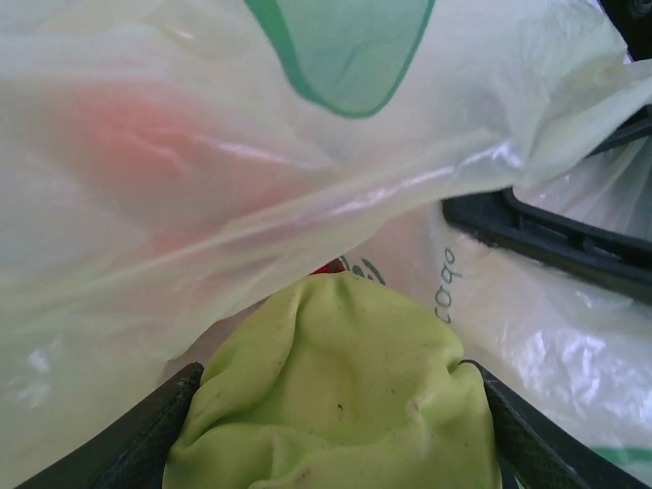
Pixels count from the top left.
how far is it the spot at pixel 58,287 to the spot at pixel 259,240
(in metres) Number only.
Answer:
0.088
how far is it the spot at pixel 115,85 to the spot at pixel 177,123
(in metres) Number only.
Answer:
0.034
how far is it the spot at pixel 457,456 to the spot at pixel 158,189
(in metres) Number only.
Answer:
0.179
